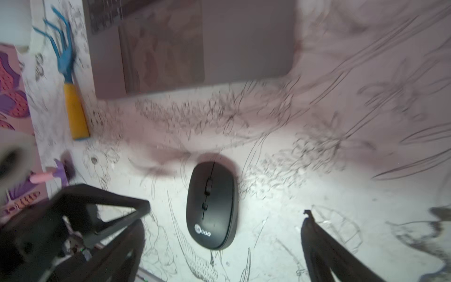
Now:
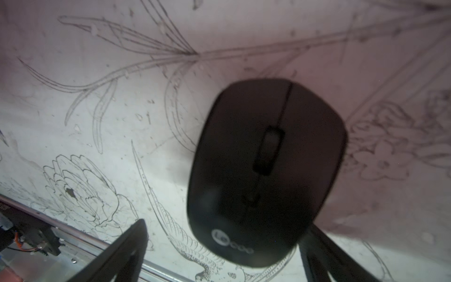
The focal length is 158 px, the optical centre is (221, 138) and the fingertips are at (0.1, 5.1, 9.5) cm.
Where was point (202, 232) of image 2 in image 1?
[191, 229]
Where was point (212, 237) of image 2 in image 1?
[194, 230]
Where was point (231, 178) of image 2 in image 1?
[198, 199]
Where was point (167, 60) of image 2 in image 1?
[180, 155]
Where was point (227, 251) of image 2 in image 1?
[200, 236]
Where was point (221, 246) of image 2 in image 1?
[198, 234]
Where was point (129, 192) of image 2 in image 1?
[164, 222]
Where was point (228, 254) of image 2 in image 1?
[201, 239]
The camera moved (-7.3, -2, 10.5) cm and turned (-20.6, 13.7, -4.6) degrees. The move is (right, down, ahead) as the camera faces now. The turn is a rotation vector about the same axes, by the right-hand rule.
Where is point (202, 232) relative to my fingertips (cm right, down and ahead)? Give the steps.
In image 1: (191, 229)
Lens distortion: small, but non-square pixels can throw off triangulation
Depth by eye ≈ 8.0 cm
Right of the camera ≈ -1.0 cm
Down from the camera ≈ 4.4 cm
Offset = (right, down, depth) − fingertips = (-1.0, 4.4, 8.0) − (0.1, 5.1, 9.5) = (-1.1, -0.7, -1.5) cm
Between the fingers? maybe
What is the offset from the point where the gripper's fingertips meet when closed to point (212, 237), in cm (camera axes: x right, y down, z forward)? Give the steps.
In image 1: (194, 230)
Lens distortion: small
With the camera's turn undone = (194, 230) rotated by (20.6, -13.7, 4.6) degrees = (154, 165)
Shift in y = 165 − 237 = -72 px
Pixels from centre = 165 − 138 = 27 px
Depth = (focal length × move down − pixels from centre × move ahead) / shift = (158 × (-2) − 27 × 10.5) / (-72) = (-316 − 283.5) / (-72) = -599.5 / (-72) = 8.3 cm
Right of the camera ≈ -0.5 cm
Down from the camera ≈ 4.9 cm
Offset = (right, down, depth) − fingertips = (-0.5, 4.9, 8.3) − (0.1, 5.1, 9.5) = (-0.6, -0.2, -1.2) cm
Between the fingers? yes
